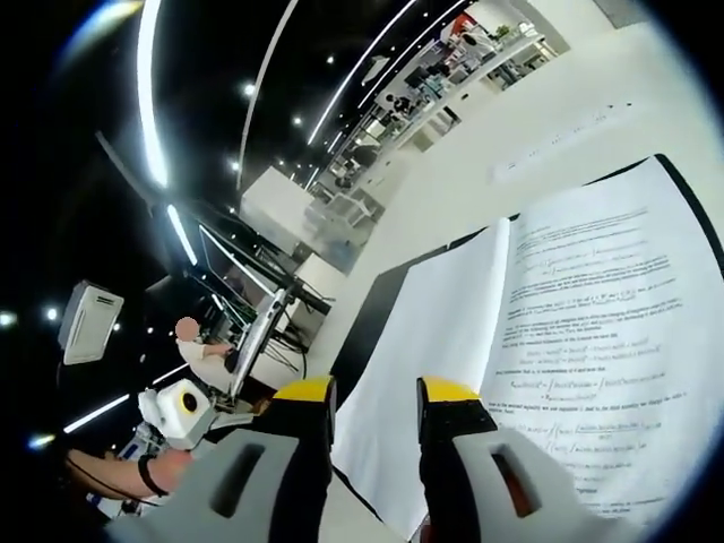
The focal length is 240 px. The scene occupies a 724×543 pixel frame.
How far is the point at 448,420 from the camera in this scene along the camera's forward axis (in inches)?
3.05

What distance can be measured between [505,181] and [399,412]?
33.1cm

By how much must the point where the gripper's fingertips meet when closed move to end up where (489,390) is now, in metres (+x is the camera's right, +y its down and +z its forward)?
(0.080, 0.019, 0.016)

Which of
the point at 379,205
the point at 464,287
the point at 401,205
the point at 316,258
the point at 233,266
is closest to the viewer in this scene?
the point at 464,287

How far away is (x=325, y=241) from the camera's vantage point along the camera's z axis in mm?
4197

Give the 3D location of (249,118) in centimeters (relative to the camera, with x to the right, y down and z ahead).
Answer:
(-175.8, -229.4, 256.7)

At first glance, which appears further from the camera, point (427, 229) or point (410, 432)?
point (427, 229)

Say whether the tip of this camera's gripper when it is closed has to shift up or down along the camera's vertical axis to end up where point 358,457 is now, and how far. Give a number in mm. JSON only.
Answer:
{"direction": "down", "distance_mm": 131}

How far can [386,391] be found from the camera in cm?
24.2

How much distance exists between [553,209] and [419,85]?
5542mm

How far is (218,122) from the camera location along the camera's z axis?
2274 mm

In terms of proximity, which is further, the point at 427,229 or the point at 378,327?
the point at 427,229

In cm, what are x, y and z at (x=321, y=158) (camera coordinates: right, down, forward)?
(-106.8, -255.9, 467.6)

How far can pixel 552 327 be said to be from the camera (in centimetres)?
12.5

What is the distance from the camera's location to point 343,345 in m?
0.419

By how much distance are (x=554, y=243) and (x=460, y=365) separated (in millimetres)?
132

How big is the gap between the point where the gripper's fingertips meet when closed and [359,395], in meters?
0.179

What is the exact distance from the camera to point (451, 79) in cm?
216.3

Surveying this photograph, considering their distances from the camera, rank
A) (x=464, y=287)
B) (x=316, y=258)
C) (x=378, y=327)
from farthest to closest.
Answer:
(x=316, y=258) > (x=378, y=327) > (x=464, y=287)

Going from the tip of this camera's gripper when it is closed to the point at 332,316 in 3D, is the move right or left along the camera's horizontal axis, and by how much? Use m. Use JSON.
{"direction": "left", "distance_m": 0.100}

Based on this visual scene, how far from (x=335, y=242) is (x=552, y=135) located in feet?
13.059

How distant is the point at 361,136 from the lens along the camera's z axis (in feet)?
14.534

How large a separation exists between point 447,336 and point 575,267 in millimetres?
135

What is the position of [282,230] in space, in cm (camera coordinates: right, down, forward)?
(-164.3, -86.2, 416.2)

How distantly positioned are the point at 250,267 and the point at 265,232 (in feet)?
14.601

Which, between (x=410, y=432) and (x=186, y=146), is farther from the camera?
(x=186, y=146)

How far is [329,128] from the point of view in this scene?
443.7 cm
